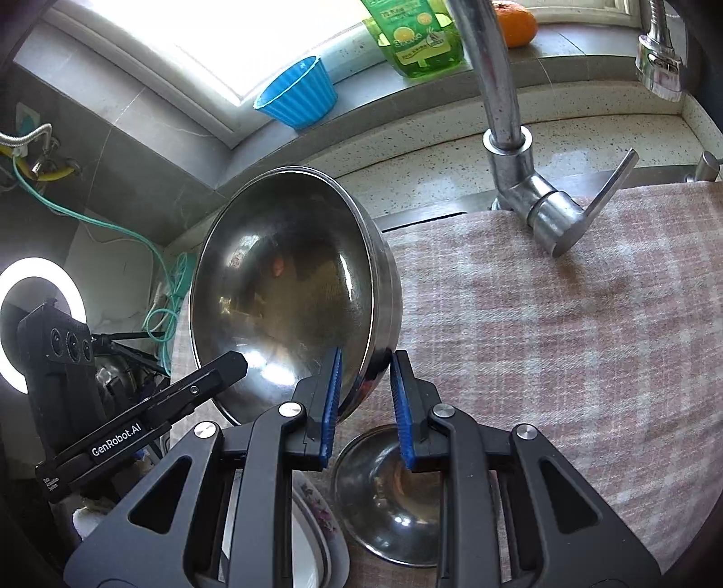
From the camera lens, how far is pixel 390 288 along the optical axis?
115mm

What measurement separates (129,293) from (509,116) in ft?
2.625

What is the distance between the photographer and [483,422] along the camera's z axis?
168mm

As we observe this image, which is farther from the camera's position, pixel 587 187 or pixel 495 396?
pixel 587 187

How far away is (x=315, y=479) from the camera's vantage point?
190 mm

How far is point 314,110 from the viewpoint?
30.1 cm

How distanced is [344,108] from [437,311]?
26.9 centimetres

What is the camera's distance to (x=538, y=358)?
6.42 inches

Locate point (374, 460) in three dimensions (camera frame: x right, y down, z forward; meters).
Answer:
(0.010, 0.118, 0.164)

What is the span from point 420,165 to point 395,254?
0.140 m

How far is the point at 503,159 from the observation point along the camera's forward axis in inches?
6.13

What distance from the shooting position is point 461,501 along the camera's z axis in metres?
0.043

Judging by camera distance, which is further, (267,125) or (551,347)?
(267,125)

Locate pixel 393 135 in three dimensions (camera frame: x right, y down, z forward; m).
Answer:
(0.040, -0.186, 0.306)

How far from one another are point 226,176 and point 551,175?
48.7cm

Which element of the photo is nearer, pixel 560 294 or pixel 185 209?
pixel 560 294

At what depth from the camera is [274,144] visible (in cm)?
36.2
